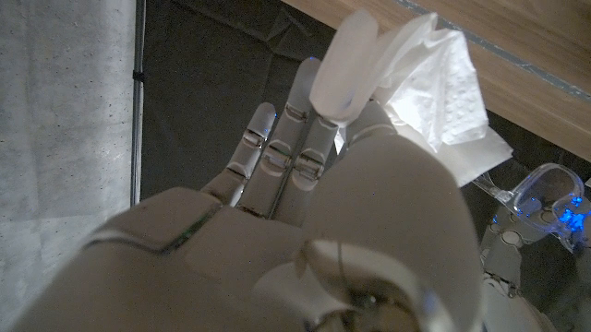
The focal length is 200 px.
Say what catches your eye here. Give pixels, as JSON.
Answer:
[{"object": "tissue", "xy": [439, 83]}, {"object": "glasses", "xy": [545, 199]}]

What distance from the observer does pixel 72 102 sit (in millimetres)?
544

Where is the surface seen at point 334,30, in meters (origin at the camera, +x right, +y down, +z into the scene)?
(0.085, -0.314, 0.489)

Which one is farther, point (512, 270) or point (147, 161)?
point (147, 161)

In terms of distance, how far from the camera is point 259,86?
0.56m

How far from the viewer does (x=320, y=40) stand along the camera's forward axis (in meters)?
0.50

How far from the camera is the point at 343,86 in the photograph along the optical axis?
0.08m

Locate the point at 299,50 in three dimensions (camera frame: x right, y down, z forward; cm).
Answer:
(0.1, -28.6, 51.6)

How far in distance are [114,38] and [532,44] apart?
2.830 feet

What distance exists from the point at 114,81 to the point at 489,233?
0.92 metres

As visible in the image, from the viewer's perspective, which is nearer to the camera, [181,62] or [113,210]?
[181,62]

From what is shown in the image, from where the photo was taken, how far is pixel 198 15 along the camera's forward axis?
53.7 centimetres

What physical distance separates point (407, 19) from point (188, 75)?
0.57m

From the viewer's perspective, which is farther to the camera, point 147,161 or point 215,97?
point 147,161

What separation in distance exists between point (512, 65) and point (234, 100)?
57.0 cm

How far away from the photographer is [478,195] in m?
0.56

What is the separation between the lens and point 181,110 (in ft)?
2.08

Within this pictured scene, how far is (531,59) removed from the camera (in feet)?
0.77
